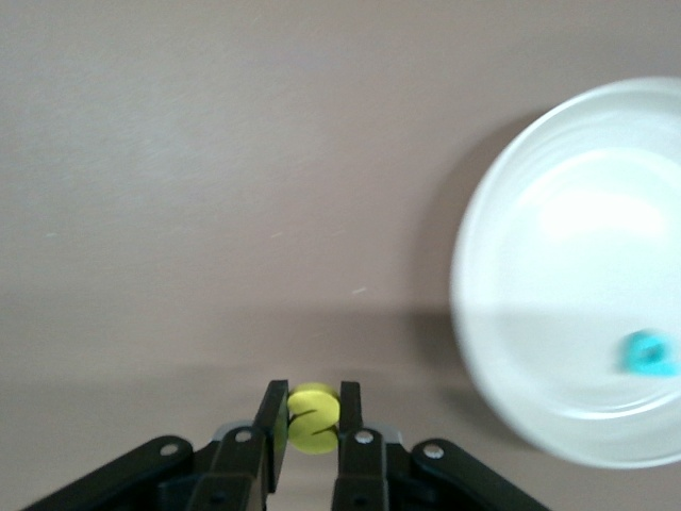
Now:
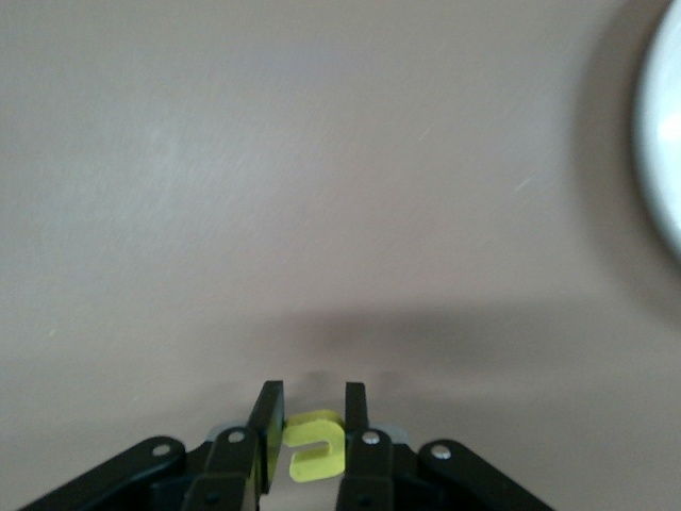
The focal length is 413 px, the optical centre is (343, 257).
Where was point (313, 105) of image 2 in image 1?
[174, 199]
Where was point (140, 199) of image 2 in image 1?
[8, 259]
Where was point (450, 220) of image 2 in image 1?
[282, 316]
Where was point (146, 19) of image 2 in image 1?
[34, 101]
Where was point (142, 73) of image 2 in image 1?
[24, 149]
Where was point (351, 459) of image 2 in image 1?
on the gripper
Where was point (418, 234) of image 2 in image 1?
[252, 324]
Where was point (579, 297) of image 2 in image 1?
[387, 397]
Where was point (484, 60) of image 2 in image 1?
[334, 180]
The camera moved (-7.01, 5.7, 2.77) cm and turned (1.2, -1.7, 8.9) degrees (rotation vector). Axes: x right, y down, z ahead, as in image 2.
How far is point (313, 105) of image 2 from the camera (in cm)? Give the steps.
Same point in image 1: (174, 199)
Lens distortion: small
With the camera's turn undone = (174, 199) rotated by (-1.2, 1.7, -8.9) degrees = (182, 234)
Parallax in x = 182 - 313 = -131 px
Pixels from centre = 182 - 343 = -161 px
Depth = (focal length · move right - pixels from centre · move ahead) / parallax = (413 · (-7.01) - (-161) · 2.77) / (-131) = (-2895.13 - (-445.97)) / (-131) = -2449.16 / (-131) = 18.7 cm
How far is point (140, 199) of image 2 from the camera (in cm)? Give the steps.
Same point in image 1: (8, 259)
Lens distortion: small
With the camera's turn undone = (8, 259) rotated by (-1.2, 1.7, -8.9) degrees = (32, 317)
Parallax in y = 317 - 199 = 118 px
Pixels from centre = 317 - 257 = 60 px
Depth = (focal length · move down - pixels from centre · move ahead) / parallax = (413 · 5.7 - 60 · 2.77) / 118 = (2354.1 - 166.2) / 118 = 2187.9 / 118 = 18.5 cm
